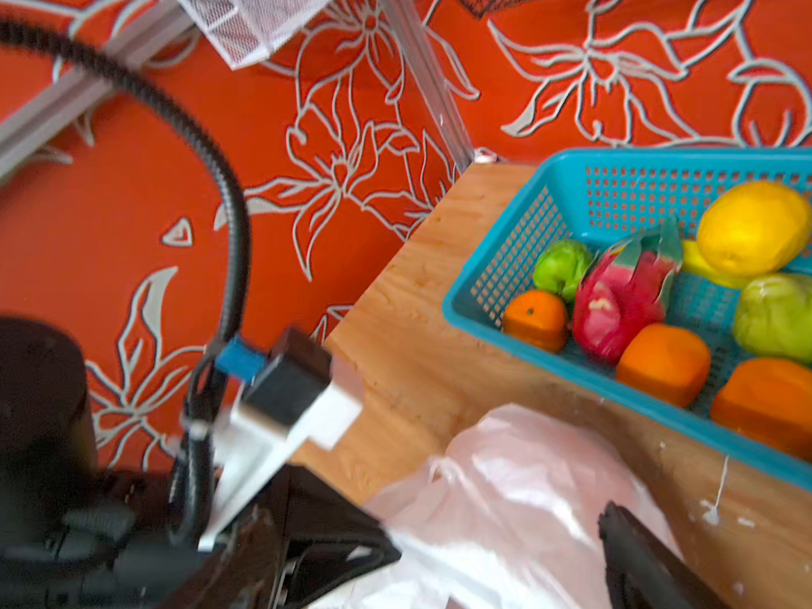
Question: If the round yellow fruit at (755, 229) got shoved toward the dragon fruit at (621, 301), would it move to the right from the camera's view?
Answer: no

Question: Which side of the round yellow fruit at (755, 229) is the inner side, facing the dragon fruit at (621, 301), in the image, left or right?
Answer: left

Question: With y pointing up, when moving the mouse from the dragon fruit at (621, 301) to the orange fruit at (777, 403), is the vertical offset negative or positive?
Answer: negative

Question: Would a sideways shift to the camera's left take the gripper toward or away from the orange fruit at (777, 403)?
Answer: away from

Question: To crop the dragon fruit at (621, 301) out of the photo while keeping the orange fruit at (777, 403), which edge should you trim from: top or bottom?
Answer: top

Question: If the photo were rotated a quarter turn counterclockwise, would the orange fruit at (777, 403) end up nearer the bottom or top?
Answer: top

